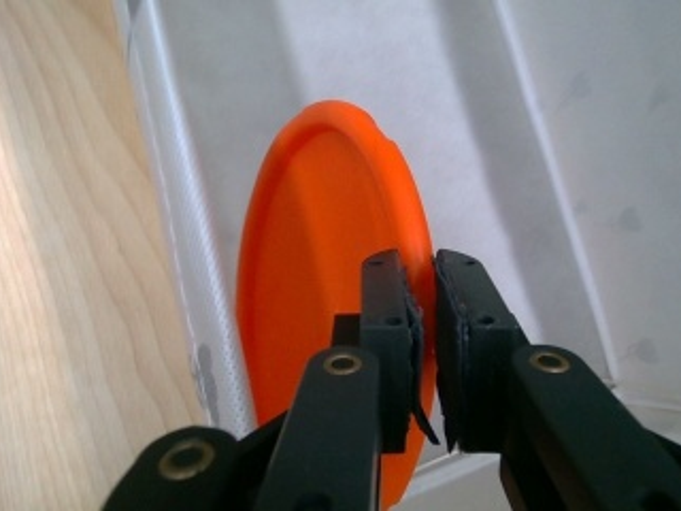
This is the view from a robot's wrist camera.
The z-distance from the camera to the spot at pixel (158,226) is 28.5 cm.
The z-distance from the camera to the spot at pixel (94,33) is 29.7 cm.
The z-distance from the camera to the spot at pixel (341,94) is 32.7 cm.
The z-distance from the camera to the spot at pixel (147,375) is 26.9 cm.
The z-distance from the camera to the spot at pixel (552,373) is 6.6 cm.
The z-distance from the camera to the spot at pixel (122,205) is 28.3 cm.
